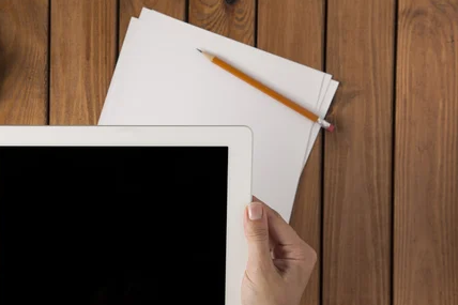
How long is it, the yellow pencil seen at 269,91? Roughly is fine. Maybe 6 inches.
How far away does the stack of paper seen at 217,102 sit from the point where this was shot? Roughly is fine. I'd estimate 38 inches.
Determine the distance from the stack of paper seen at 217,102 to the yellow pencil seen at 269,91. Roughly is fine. Somewhere around 2 inches.
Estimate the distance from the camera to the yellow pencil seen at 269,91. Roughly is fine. Somewhere near 38 inches.
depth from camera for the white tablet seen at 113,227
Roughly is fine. Depth: 33 inches.
